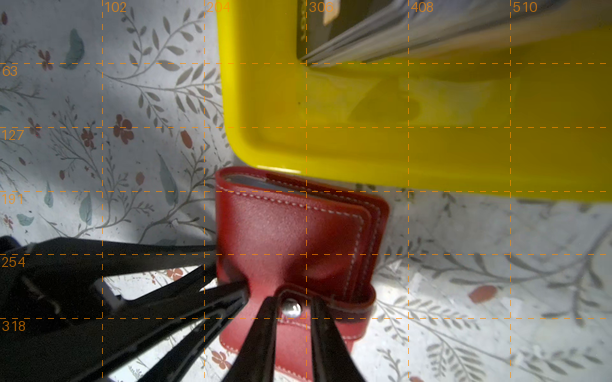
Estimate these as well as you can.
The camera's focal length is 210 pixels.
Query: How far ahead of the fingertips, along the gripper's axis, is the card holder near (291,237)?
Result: 0.3 inches
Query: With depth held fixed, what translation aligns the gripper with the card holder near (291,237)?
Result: Left 0.1 inches, then up 1.2 inches
